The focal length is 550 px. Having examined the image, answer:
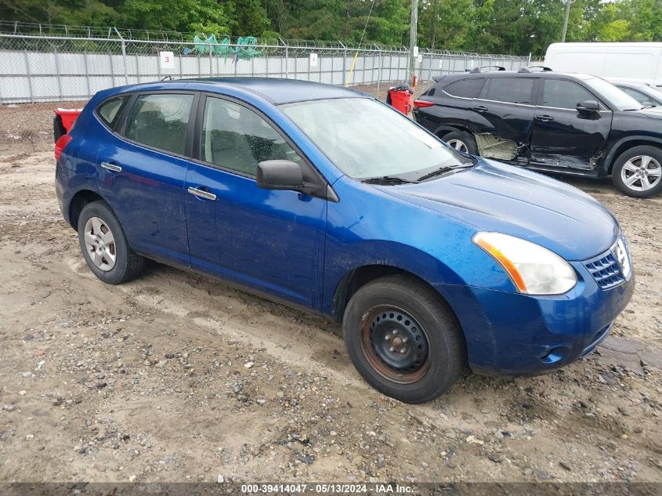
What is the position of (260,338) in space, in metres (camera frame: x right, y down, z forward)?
(-0.51, 0.65, 3.98)

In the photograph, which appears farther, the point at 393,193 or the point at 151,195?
the point at 151,195

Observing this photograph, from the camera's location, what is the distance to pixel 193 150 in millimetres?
3916

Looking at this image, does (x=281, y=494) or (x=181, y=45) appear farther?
(x=181, y=45)

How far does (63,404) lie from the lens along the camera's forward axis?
3180mm

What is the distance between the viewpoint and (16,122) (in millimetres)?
14273

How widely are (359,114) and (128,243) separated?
2153 mm

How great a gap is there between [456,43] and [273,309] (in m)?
58.0

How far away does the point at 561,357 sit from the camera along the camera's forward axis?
2.86 m

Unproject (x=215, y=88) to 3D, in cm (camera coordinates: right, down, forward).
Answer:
(-82, -113, 392)

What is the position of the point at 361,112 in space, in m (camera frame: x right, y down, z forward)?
(0.22, -1.00, 4.06)

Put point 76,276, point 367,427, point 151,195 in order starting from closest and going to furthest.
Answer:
point 367,427, point 151,195, point 76,276

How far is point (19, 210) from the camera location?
274 inches

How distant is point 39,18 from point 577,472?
30358mm

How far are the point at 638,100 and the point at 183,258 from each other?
31.2 feet

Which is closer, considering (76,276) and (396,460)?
(396,460)

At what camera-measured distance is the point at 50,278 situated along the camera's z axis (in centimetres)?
495

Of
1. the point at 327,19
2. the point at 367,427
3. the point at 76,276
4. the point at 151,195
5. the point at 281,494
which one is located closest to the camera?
the point at 281,494

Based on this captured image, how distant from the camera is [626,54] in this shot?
57.1 ft

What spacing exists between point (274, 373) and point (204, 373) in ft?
1.48

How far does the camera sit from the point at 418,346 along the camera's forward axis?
10.1 ft

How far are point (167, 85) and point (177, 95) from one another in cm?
24

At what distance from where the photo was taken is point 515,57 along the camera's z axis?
4784 centimetres
